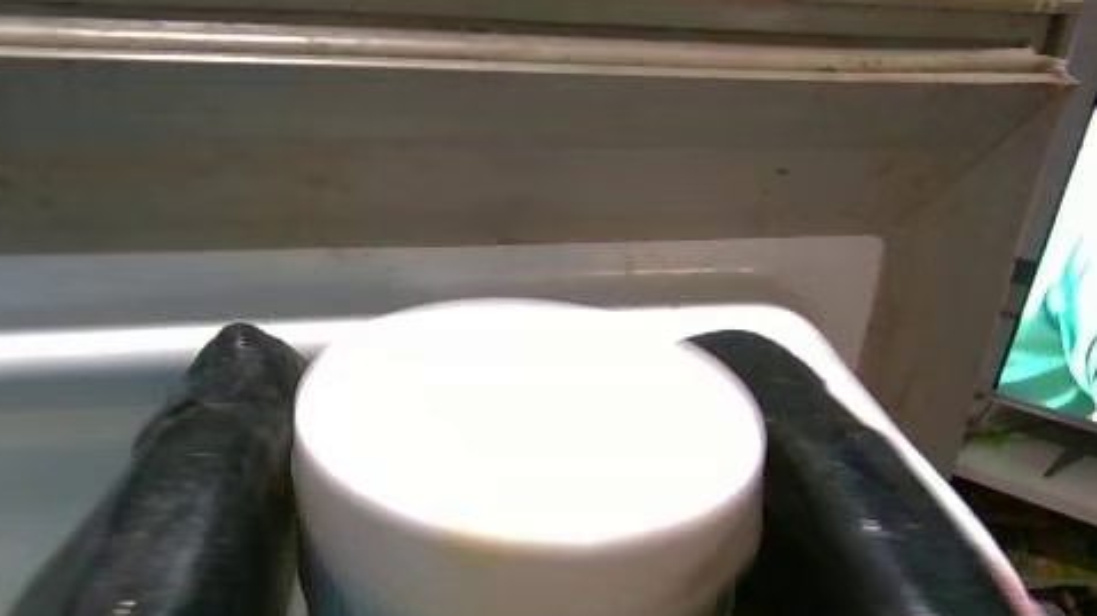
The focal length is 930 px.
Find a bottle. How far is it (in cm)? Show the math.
Location: (527, 488)
Edges: (308, 598), (727, 598)
Apparent size = 727 - 308 = 419 px
Actual size ≈ 3.2 cm
Depth = focal length × actual size / apparent size = 930 × 3.2 / 419 = 7.1 cm
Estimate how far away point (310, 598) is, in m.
0.073
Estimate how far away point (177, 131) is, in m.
0.126
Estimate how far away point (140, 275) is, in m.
0.131
